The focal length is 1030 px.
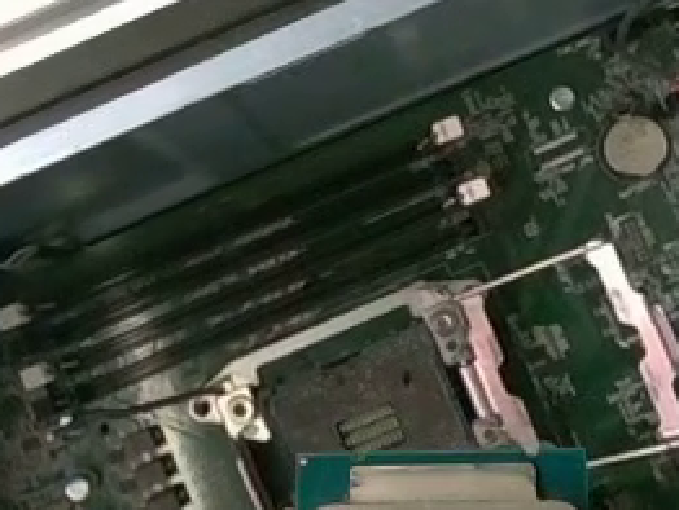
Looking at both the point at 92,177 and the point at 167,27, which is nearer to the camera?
the point at 167,27

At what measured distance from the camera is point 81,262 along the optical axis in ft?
1.108

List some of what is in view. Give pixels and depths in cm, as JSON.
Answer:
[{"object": "cpu cover", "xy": [586, 343], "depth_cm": 32.7}]

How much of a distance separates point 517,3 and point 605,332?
118 millimetres

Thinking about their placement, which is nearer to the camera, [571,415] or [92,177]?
[92,177]

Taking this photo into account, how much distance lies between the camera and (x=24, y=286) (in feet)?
1.106

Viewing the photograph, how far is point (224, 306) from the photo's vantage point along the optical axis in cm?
33.4

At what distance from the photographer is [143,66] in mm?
189

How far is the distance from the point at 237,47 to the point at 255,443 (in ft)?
0.574

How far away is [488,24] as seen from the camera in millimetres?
273

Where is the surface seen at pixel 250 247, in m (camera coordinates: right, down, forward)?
(-0.028, -0.003, 0.334)

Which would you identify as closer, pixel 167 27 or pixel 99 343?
pixel 167 27

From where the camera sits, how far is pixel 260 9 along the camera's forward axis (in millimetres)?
186

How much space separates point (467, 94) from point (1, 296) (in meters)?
0.165

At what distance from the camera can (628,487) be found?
0.325m

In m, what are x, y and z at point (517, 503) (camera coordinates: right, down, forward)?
(0.027, 0.038, 0.158)

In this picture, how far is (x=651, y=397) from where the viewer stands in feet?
1.043

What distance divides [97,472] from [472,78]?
6.91 inches
